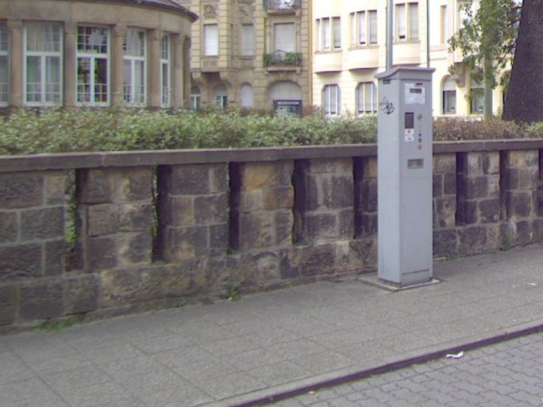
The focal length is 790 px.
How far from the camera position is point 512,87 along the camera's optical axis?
14.9 m

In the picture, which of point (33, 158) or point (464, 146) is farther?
point (464, 146)

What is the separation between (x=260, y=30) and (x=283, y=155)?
157 ft

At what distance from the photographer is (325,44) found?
49.4 meters

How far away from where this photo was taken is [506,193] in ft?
26.1

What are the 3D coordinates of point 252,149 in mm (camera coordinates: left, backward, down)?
(140, -6312, -411)

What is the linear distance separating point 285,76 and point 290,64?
96 cm

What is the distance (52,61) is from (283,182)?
20137 mm

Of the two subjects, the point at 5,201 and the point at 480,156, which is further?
the point at 480,156

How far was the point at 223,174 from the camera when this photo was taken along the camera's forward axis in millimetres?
6771

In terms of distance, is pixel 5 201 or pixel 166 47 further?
pixel 166 47

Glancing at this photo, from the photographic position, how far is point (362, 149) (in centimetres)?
682

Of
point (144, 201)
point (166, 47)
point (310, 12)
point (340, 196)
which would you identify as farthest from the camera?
point (310, 12)

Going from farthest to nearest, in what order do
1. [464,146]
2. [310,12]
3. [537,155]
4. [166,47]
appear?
[310,12] > [166,47] > [537,155] > [464,146]

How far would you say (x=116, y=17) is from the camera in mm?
25930

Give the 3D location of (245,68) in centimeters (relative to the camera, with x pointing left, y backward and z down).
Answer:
(168, -5380, -877)

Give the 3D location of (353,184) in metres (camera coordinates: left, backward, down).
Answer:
(-0.72, -6.85, -0.15)

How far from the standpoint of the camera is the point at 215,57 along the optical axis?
5344 cm

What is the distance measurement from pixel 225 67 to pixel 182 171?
47.8 meters

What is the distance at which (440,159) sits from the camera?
7308 millimetres

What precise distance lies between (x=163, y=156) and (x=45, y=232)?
59.3 inches

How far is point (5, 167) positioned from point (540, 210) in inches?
209

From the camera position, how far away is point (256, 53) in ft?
175
